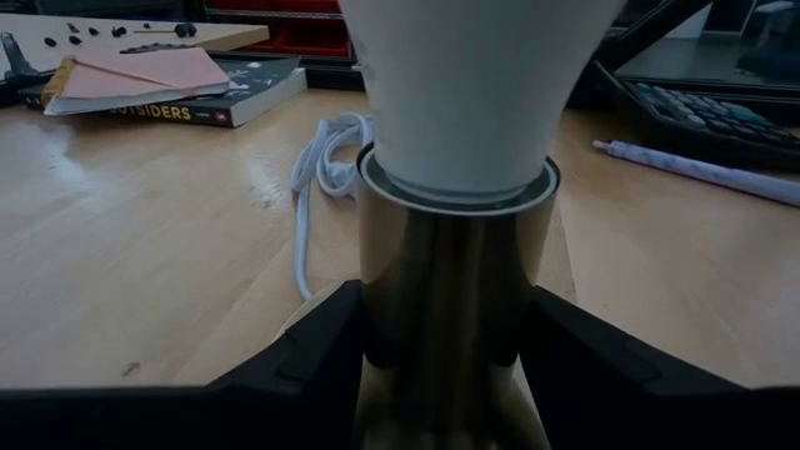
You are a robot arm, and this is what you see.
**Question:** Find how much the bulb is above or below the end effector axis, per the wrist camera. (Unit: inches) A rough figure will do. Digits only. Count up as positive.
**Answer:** +2

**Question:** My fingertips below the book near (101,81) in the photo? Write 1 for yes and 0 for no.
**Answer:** 1

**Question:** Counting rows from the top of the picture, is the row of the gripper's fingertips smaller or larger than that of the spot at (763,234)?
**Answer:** larger

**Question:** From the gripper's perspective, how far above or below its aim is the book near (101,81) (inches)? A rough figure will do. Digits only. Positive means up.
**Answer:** +2

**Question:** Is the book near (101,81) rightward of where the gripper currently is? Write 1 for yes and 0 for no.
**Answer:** 0

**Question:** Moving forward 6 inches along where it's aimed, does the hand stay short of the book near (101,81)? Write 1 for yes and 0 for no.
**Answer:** 1

